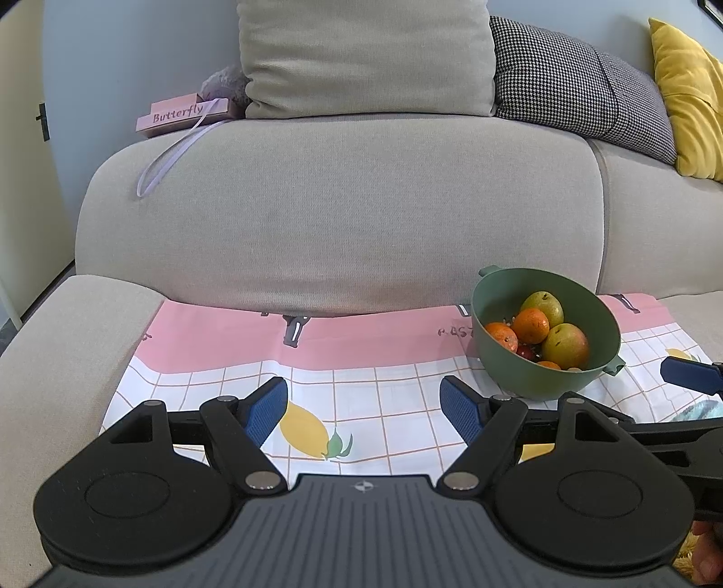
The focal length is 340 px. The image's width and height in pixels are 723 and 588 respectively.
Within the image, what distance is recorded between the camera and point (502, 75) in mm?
458

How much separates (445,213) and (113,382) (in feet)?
1.597

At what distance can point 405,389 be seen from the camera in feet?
1.187

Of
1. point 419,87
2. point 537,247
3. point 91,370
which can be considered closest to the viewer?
point 91,370

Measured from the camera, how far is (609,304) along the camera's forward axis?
473 millimetres

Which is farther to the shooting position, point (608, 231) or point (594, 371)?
point (608, 231)

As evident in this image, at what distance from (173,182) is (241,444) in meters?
0.482

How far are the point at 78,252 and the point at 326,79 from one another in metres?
0.516

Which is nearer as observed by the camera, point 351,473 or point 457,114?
point 351,473

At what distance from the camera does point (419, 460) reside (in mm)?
289

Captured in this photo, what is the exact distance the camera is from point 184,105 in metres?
0.451

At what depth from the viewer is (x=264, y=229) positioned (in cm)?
44.6

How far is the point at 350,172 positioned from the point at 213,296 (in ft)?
0.891

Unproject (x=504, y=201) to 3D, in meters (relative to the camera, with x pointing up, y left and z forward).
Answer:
(0.147, -0.203, 0.456)

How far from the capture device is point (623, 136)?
44.1cm

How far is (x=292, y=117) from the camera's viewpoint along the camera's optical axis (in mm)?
448

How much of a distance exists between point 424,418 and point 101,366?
387mm

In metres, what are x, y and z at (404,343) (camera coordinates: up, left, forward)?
(-0.053, -0.048, 0.421)

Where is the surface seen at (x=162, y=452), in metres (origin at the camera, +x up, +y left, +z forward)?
(-0.036, 0.048, 0.063)

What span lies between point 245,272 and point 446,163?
32.6 centimetres

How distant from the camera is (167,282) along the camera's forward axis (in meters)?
0.465

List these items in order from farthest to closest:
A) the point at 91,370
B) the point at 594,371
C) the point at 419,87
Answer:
the point at 419,87 → the point at 91,370 → the point at 594,371

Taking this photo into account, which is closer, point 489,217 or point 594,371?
point 594,371
